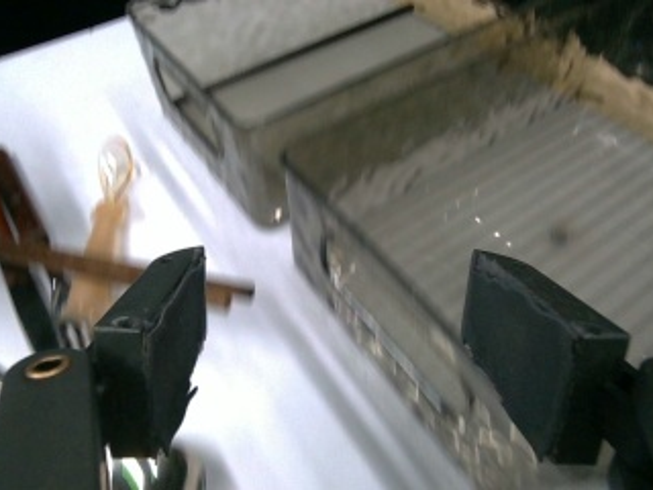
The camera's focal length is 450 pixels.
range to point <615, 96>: 31.4 cm.
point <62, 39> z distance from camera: 41.8 cm.
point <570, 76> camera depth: 30.2 cm.
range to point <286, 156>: 18.3 cm.
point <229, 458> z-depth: 18.6 cm.
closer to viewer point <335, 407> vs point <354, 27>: Point <335, 407>.
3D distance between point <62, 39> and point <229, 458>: 43.6 cm.
